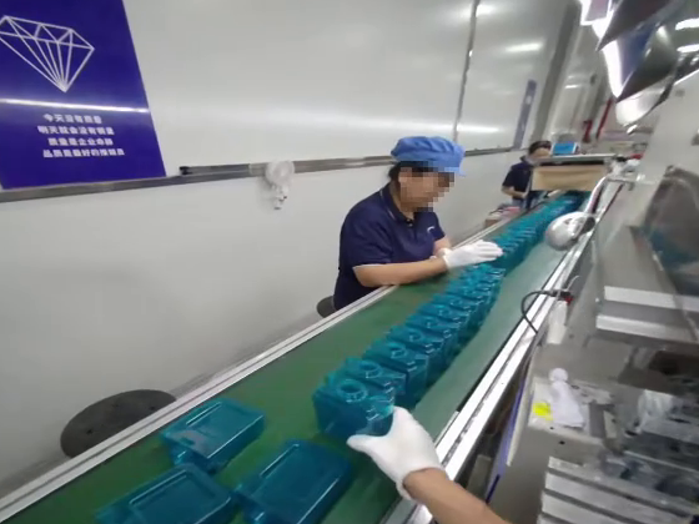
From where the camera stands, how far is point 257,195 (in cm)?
195.7

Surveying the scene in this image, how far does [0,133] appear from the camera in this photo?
3.225 feet

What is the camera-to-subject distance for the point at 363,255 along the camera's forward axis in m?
1.238

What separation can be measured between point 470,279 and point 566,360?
1.147ft

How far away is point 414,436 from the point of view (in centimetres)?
43.2

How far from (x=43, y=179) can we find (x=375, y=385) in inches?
47.38

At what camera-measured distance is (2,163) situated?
3.282 feet

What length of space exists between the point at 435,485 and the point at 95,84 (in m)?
1.472

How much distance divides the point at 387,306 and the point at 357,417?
0.656 m

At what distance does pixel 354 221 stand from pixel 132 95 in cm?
84.2

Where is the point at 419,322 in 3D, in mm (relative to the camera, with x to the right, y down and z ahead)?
(130, 154, 734)

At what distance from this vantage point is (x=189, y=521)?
356 millimetres

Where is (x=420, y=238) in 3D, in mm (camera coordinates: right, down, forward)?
(246, -99, 1446)

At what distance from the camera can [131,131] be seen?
49.17 inches

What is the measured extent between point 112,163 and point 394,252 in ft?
3.171

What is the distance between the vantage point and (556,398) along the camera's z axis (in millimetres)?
569

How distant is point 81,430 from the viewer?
3.496ft

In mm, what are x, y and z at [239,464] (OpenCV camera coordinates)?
(-143, 354, 455)
